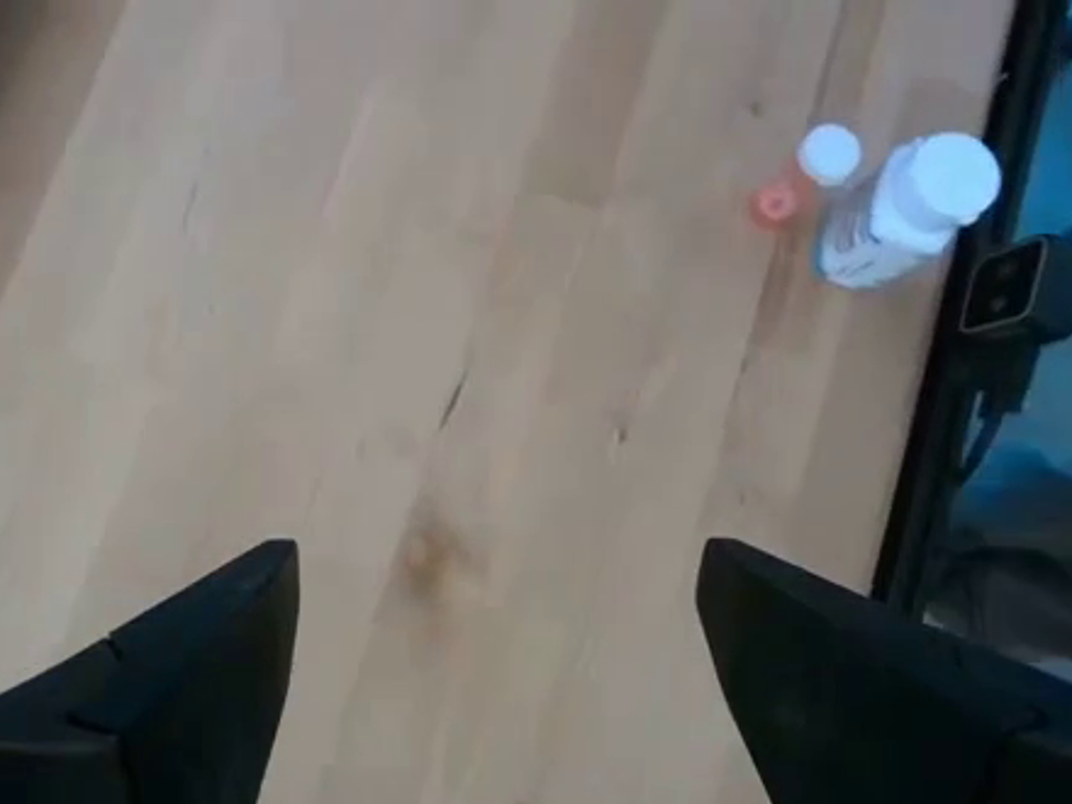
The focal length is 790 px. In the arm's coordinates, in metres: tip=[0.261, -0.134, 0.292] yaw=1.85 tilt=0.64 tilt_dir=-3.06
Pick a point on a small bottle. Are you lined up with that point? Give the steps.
Small bottle: at (824, 162)
Where the gripper would land if lowered straight down: (360, 646)
Offset right in the image ≈ 0.207 m
Offset up in the image ≈ 0.219 m
Image right, in the arm's axes = (cos(yaw), sin(yaw)) = (cos(1.85), sin(1.85)) = (-0.276, 0.961)
Image up, in the arm's axes = (-sin(yaw), cos(yaw)) = (-0.961, -0.276)
Move = offset right × image right + offset up × image up = 0.207 × (-0.276, 0.961) + 0.219 × (-0.961, -0.276) = (-0.268, 0.138) m
Target = tip + move = (0.261, -0.134) + (-0.268, 0.138) = (-0.007, 0.004) m
Distance to move = √((-0.268)² + 0.138²) = 0.301 m
Lined up (within 0.02 m)? 0.301 ≥ 0.02, so no
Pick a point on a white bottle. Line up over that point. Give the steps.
White bottle: at (900, 215)
Where the gripper would land if lowered straight down: (360, 646)
Offset right in the image ≈ 0.238 m
Offset up in the image ≈ 0.190 m
Image right, in the arm's axes = (cos(yaw), sin(yaw)) = (cos(1.85), sin(1.85)) = (-0.276, 0.961)
Image up, in the arm's axes = (-sin(yaw), cos(yaw)) = (-0.961, -0.276)
Move = offset right × image right + offset up × image up = 0.238 × (-0.276, 0.961) + 0.190 × (-0.961, -0.276) = (-0.248, 0.176) m
Target = tip + move = (0.261, -0.134) + (-0.248, 0.176) = (0.013, 0.042) m
Distance to move = √((-0.248)² + 0.176²) = 0.304 m
Lined up before the move (within 0.02 m)? 0.304 ≥ 0.02, so no
